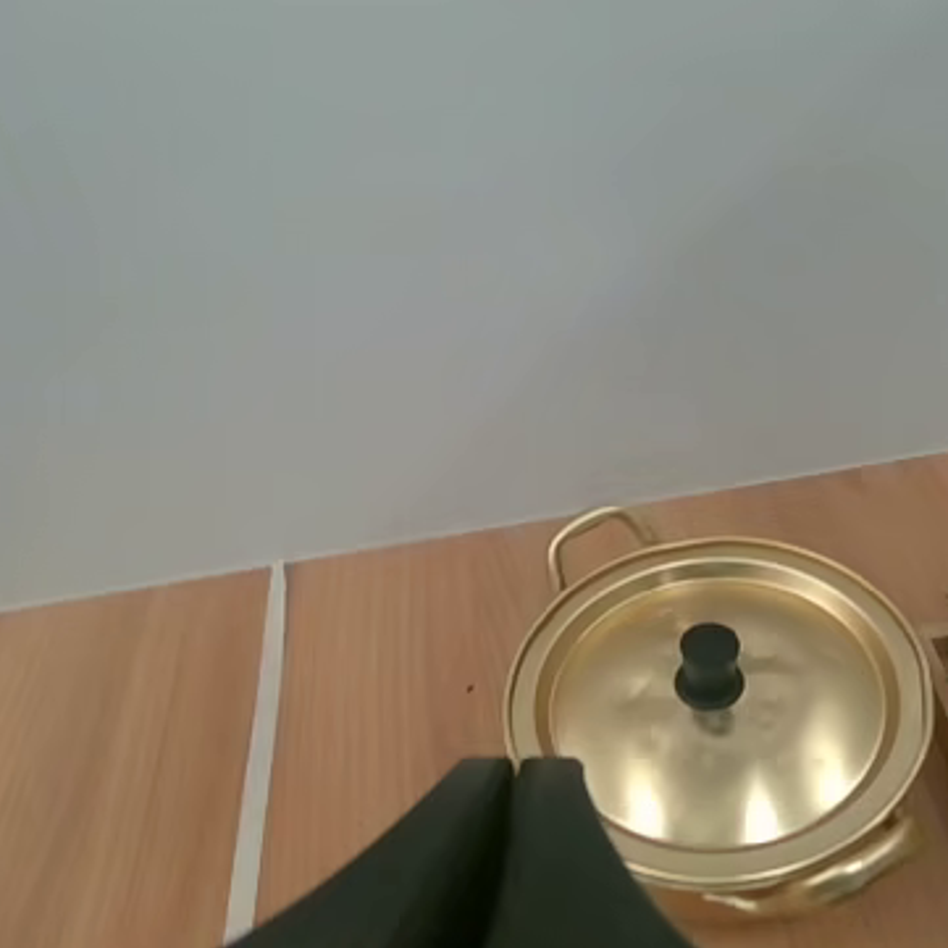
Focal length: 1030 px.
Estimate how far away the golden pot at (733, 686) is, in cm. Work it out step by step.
Real size ≈ 16.4 cm
Edges: (511, 679), (920, 765)
Size in the image = √((920 − 511)² + (765 − 679)²) = 418 px
Distance from the camera = focal length × real size ÷ size in the image = 1030 × 16.4 ÷ 418 = 40.4 cm
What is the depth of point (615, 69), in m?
0.432
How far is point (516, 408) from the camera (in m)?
0.544
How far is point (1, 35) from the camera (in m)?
0.388
